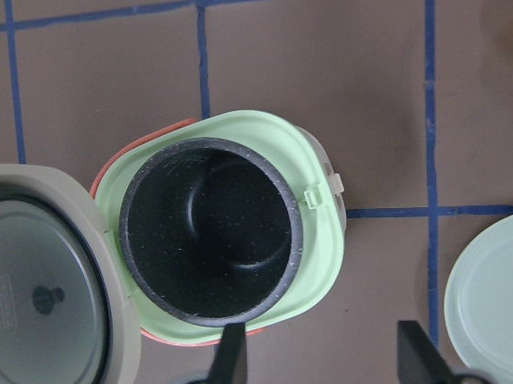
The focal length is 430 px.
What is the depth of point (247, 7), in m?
0.468
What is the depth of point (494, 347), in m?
0.453
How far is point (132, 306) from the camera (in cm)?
32.6
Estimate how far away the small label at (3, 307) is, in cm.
33.9
